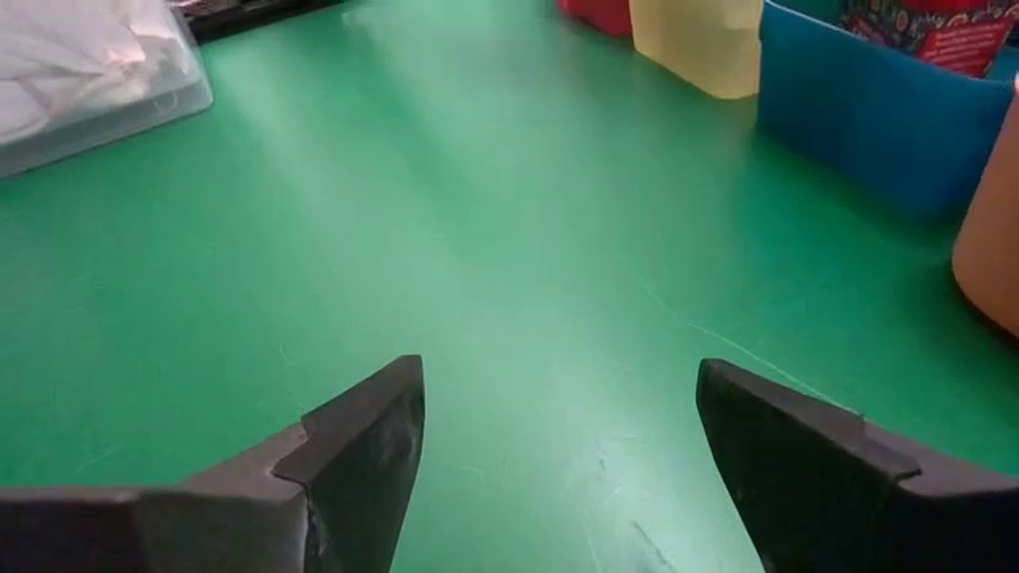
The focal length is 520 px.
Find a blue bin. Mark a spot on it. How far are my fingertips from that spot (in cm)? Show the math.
Where the fingertips would meet: pixel (568, 377), depth ≈ 10.9 cm
Blue bin: pixel (897, 120), depth ≈ 21.7 cm
Forward = object depth - fingertip depth = 21.7 - 10.9 = 10.8 cm
Right of the fingertips ≈ 15.1 cm
Down from the fingertips ≈ -9.1 cm
Straight-line distance = sqrt(forward^2 + right^2 + down^2) = sqrt(10.8^2 + 15.1^2 + (-9.1)^2) = 20.7 cm
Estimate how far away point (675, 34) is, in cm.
32.3
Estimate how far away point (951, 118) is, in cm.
19.6
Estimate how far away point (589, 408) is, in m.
0.191
